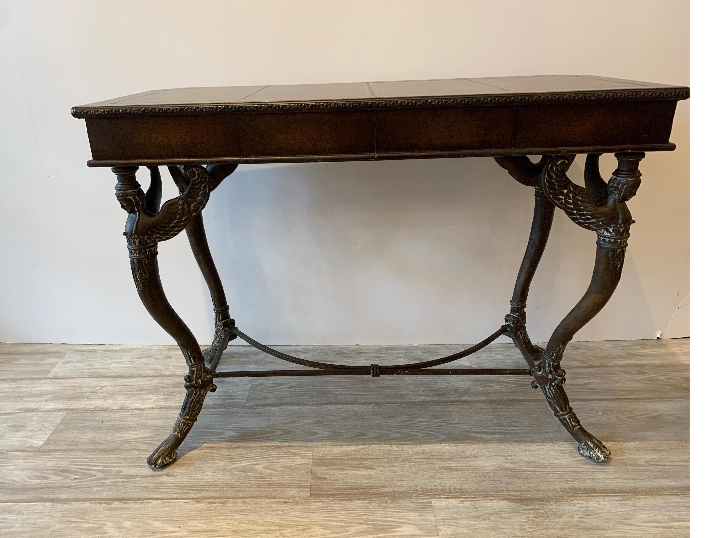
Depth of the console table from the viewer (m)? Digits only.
1.3
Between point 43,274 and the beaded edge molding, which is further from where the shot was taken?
point 43,274
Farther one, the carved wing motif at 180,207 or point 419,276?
point 419,276
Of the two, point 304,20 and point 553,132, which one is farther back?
point 304,20
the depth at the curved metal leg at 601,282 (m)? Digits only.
1.4
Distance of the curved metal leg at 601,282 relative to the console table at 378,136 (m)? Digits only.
0.6
